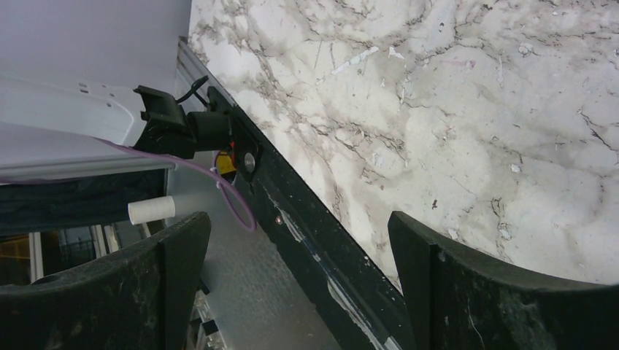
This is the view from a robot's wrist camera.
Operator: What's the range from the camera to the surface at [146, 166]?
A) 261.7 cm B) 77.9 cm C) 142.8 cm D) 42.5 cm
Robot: B
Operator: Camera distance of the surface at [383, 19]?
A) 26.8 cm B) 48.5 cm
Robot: A
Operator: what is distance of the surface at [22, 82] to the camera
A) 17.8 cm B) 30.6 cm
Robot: B
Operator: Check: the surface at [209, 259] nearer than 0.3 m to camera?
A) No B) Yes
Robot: A
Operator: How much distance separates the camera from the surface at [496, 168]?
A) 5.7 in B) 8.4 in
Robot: B
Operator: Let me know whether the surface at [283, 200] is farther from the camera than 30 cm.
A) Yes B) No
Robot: A
